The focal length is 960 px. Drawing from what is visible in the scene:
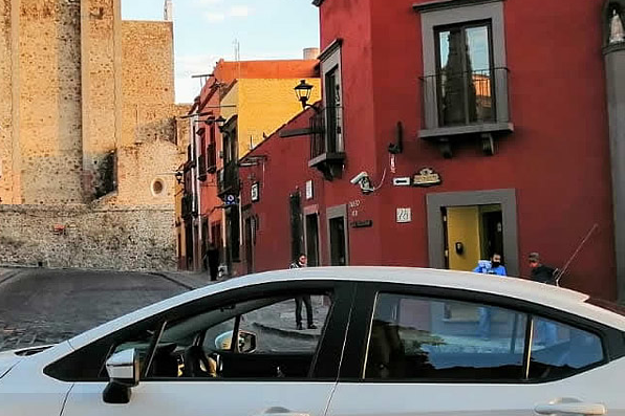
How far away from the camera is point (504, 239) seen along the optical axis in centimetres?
1527

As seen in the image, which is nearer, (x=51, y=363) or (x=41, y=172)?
(x=51, y=363)

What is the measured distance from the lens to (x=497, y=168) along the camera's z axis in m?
15.3

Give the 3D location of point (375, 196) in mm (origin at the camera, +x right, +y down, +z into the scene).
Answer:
(1049, -193, 16186)

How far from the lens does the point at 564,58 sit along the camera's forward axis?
1485cm

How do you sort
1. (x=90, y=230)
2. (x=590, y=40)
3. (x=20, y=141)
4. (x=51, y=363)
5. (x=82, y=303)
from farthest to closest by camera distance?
(x=20, y=141)
(x=90, y=230)
(x=82, y=303)
(x=590, y=40)
(x=51, y=363)

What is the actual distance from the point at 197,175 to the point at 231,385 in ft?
141

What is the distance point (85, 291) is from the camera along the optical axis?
28797 mm

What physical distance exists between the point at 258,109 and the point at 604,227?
2199 centimetres

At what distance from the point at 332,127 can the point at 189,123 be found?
37.7 metres

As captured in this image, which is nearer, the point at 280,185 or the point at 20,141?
the point at 280,185

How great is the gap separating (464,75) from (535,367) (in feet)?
40.7

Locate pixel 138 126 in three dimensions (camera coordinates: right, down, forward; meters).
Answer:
(-12.64, -5.95, 69.34)

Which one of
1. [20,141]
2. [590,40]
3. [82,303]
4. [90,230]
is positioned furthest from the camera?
[20,141]

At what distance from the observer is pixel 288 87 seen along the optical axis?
3651cm

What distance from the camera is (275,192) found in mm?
27817

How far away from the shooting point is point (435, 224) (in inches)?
618

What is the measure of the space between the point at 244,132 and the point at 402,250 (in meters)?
19.7

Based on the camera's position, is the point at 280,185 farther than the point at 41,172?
No

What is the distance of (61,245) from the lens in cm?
5431

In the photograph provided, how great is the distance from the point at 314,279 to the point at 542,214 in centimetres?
1177

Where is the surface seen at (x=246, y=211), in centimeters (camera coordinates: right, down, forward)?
(-226, 11, 3302)

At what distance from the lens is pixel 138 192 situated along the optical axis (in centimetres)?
5668
